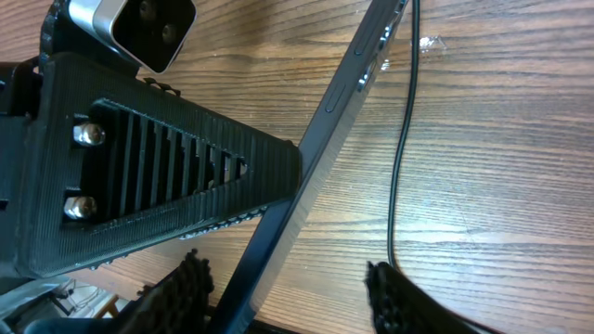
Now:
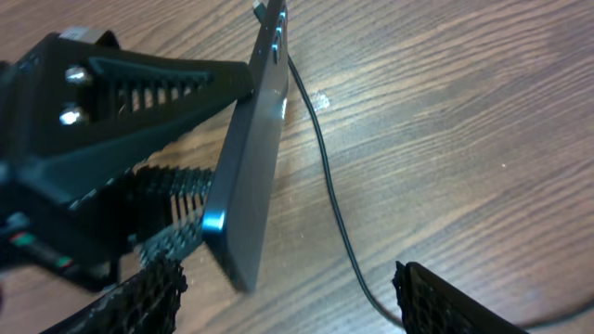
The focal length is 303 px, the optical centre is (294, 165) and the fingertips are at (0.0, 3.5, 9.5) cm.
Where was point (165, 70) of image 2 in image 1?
[192, 135]
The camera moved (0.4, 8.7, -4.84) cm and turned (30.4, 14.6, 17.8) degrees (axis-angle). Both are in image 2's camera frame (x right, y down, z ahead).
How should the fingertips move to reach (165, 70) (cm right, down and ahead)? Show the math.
Match in image 1: (192, 135)
Lens distortion: small
Without the rotation = (192, 135) rotated by (-30.4, -14.6, -17.8) degrees = (97, 371)
Shift in y = 371 − 70 = 301 px
Pixels from centre = 371 − 165 = 206 px
Depth = (focal length × move down − pixels from centre × move ahead) ÷ shift = (303 × 8.7 − 206 × (-4.84)) ÷ 301 = (2636.1 − (-997.04)) ÷ 301 = 3633.14 ÷ 301 = 12.1 cm
Right of the camera = (x − centre x) × depth ÷ focal length = (165 − 294) × 12.1 ÷ 303 = -5.2 cm
Down from the camera = (y − centre y) × depth ÷ focal length = (70 − 165) × 12.1 ÷ 303 = -3.8 cm
From the fingertips = (right, down, depth) − fingertips = (-5.2, -3.8, 12.1) − (0.0, 3.5, 9.5) = (-5.2, -7.3, 2.6) cm
Is that point where the fingertips would close? no
